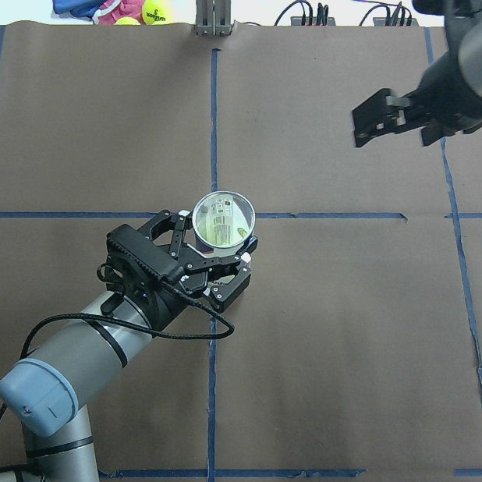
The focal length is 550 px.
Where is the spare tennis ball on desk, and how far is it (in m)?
(153, 12), 1.123 m
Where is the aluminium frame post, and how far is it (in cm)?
(213, 19), 99.2 cm
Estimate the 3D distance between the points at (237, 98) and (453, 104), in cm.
53.4
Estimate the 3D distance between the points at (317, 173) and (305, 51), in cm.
26.3
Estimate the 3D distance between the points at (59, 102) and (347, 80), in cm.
52.1
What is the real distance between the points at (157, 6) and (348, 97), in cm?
44.7
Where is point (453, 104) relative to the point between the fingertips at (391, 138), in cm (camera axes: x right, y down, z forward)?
1.2, 0.9, -15.4
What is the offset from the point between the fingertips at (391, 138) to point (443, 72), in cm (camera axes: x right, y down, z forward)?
0.1, -2.0, -15.7
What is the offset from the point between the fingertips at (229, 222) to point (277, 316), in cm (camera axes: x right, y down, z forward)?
7.4, 12.8, 14.7
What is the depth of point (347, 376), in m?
0.805
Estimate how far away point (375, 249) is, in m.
0.882
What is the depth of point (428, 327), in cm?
83.2
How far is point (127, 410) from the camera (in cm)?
78.7
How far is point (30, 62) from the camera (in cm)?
99.3
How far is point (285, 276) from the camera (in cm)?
85.8
